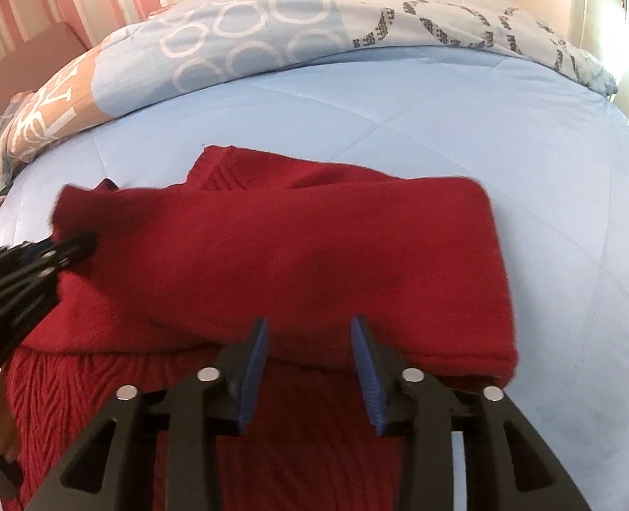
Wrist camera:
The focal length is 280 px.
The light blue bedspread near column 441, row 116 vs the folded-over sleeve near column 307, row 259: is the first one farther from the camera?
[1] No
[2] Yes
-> 2
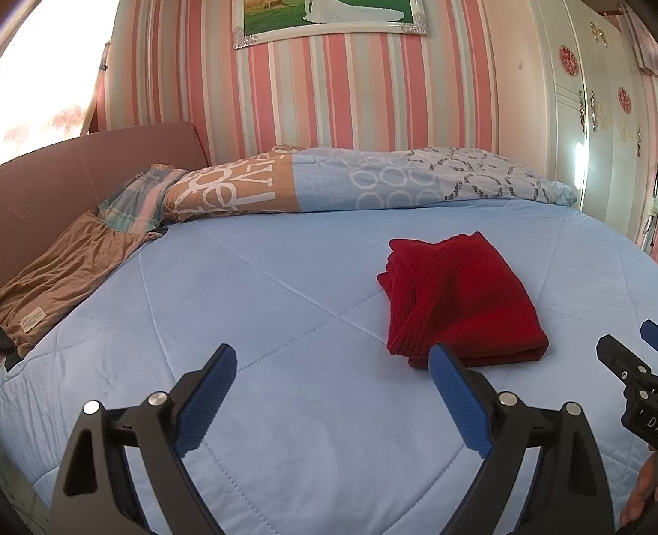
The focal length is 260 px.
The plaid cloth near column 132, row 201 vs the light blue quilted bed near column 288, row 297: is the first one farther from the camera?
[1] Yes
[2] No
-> 1
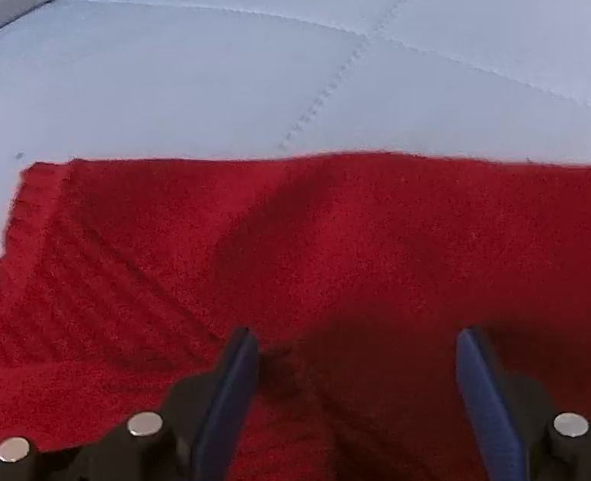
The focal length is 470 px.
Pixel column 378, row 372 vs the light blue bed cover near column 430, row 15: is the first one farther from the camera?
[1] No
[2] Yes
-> 1
